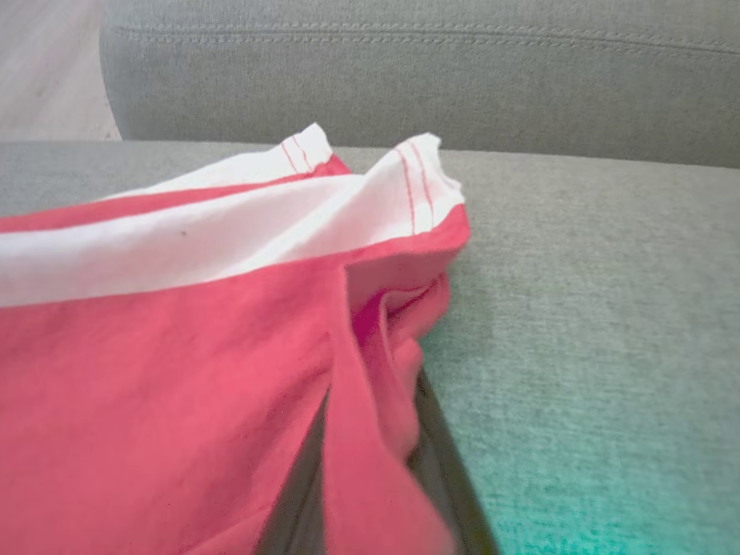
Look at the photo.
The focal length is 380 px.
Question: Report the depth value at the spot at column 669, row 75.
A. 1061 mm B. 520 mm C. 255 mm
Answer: C

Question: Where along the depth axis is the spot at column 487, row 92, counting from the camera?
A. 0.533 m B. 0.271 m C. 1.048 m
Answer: B

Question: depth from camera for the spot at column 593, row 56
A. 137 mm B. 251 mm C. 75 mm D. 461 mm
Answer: B

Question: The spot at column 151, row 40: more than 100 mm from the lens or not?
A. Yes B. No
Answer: A

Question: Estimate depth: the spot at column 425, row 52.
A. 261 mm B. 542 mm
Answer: A

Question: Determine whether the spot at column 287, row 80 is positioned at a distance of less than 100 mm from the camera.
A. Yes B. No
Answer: B

